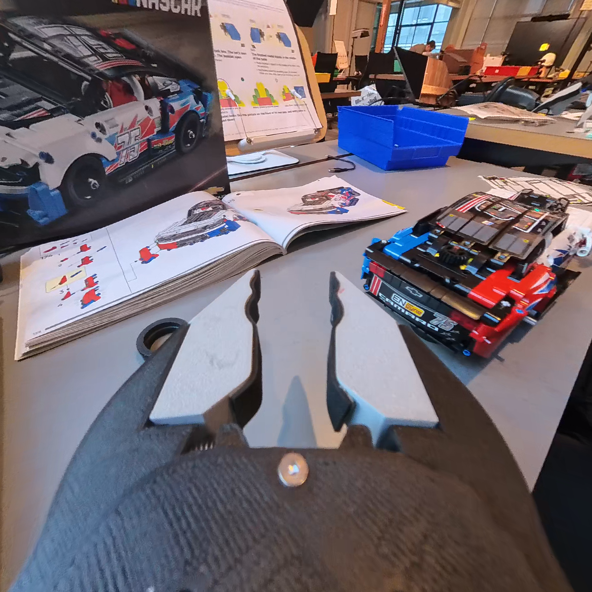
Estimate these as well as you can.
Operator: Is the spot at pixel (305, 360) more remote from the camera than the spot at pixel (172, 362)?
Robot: yes
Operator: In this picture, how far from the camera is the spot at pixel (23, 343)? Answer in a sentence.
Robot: Seen from the camera, the spot at pixel (23, 343) lies at a depth of 206 mm.
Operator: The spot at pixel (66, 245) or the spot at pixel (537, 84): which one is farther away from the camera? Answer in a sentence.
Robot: Of the spot at pixel (66, 245) and the spot at pixel (537, 84), the more distant from the viewpoint is the spot at pixel (537, 84).
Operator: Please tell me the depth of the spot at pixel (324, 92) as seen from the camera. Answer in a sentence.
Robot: The scene depth at the spot at pixel (324, 92) is 1944 mm.
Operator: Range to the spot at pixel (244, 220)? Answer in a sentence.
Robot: The spot at pixel (244, 220) is at a depth of 333 mm.
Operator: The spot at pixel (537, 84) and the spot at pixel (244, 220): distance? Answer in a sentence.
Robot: The 3D distance between the spot at pixel (537, 84) and the spot at pixel (244, 220) comes to 6365 mm.
